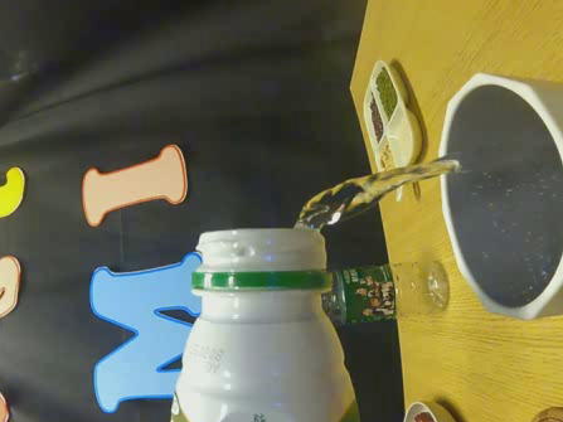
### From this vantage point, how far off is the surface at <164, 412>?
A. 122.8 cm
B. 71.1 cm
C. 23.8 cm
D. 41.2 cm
B

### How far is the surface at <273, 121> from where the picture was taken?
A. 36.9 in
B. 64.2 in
A

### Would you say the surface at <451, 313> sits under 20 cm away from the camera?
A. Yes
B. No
B

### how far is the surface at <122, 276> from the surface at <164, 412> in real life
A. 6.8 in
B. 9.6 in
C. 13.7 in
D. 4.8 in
C

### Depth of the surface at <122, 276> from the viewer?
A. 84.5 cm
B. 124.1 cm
A

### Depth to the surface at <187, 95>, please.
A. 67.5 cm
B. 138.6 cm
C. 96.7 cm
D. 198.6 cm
C

